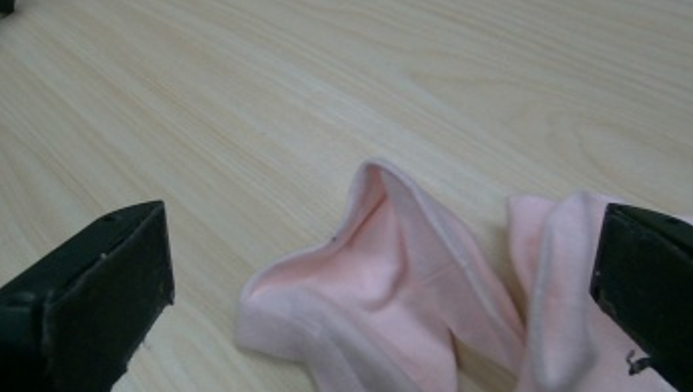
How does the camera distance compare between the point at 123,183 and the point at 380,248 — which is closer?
the point at 380,248

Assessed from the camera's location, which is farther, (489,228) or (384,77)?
(384,77)

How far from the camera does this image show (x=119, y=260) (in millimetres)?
69

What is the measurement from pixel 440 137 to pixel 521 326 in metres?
0.097

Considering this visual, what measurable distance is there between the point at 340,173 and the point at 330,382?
0.315 feet

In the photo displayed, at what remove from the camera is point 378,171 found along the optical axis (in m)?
0.204

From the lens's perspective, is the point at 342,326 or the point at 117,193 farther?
the point at 117,193

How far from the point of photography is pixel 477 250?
18.9 centimetres

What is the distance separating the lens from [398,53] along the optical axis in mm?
254

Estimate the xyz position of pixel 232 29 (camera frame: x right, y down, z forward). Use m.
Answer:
(-0.075, -0.109, 0.283)

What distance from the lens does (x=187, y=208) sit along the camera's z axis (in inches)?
8.58

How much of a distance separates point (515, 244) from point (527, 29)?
141 millimetres

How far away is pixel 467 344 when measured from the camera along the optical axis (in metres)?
0.171

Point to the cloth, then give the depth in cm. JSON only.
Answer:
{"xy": [390, 300], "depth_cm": 18.3}

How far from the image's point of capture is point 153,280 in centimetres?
7.9

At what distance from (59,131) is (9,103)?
53 millimetres

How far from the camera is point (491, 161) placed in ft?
0.690

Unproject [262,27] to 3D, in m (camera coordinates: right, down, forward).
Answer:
(-0.055, -0.109, 0.280)
